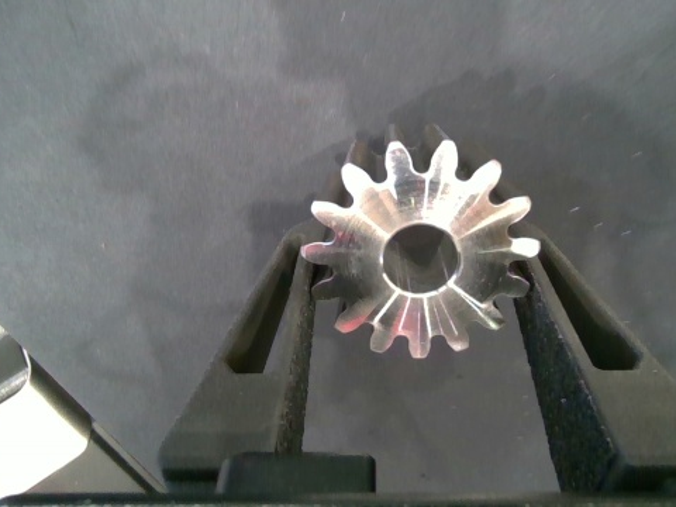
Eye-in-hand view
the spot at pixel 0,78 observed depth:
15 centimeters
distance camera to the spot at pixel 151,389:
20 centimeters
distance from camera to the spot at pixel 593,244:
14 centimeters
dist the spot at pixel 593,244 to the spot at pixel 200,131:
13 centimeters
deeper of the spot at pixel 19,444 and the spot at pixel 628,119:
The spot at pixel 19,444
